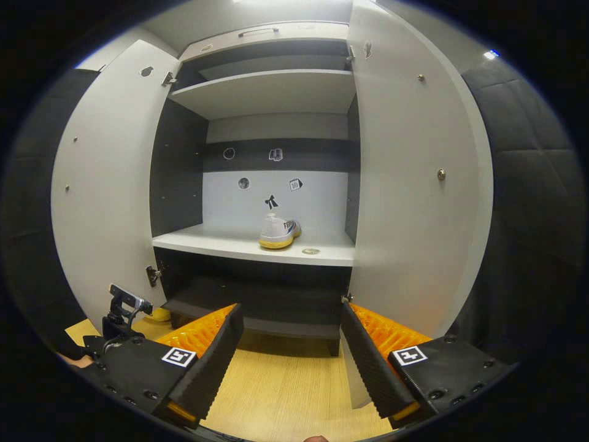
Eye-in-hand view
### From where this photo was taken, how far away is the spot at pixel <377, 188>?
236 mm

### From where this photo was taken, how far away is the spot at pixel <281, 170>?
600 mm

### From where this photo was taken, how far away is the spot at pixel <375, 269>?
224 mm

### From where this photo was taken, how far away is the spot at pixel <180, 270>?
481 mm

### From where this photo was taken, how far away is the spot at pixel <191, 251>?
382 mm

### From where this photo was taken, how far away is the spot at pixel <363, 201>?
296 mm

